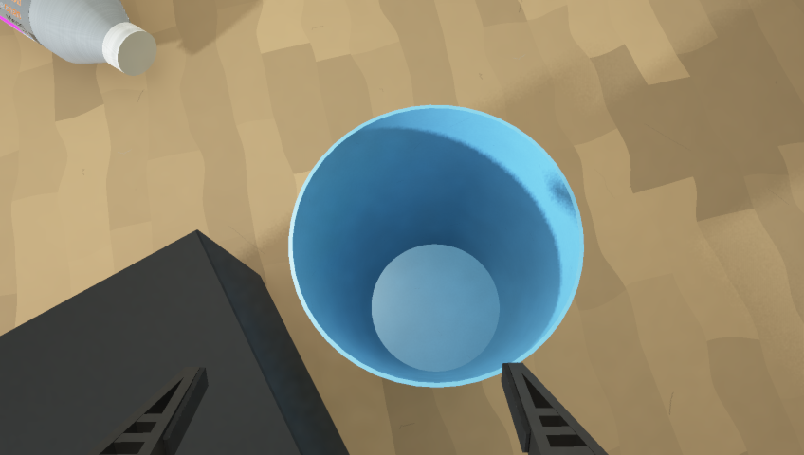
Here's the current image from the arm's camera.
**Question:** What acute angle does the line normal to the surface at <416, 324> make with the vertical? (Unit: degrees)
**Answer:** ~0 degrees

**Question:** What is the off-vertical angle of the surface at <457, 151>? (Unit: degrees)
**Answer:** ~3 degrees

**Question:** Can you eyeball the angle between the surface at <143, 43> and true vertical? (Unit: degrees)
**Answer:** ~0 degrees

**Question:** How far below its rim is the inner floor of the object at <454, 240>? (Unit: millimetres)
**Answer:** ~137 mm

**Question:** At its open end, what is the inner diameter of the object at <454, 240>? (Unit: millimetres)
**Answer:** ~96 mm

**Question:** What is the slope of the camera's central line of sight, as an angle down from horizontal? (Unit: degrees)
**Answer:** ~72 degrees

